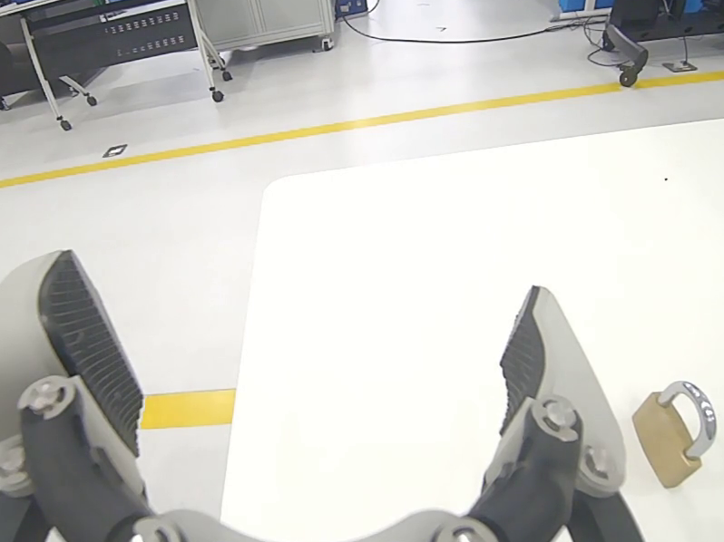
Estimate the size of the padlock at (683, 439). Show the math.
Actual size ≈ 4.3 cm
Opposite edges: (659, 392), (698, 468)
Size in the image = √((698 - 659)² + (468 - 392)²) = 85 px
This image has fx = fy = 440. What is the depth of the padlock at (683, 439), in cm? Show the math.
Distance = focal length · actual size / size in the image = 440 · 4.3 / 85 = 22.3 cm
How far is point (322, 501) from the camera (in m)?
0.267
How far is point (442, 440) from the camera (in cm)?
28.0
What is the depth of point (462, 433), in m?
0.281
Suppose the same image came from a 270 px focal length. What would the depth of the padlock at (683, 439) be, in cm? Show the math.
Distance = focal length · actual size / size in the image = 270 · 4.3 / 85 = 13.7 cm
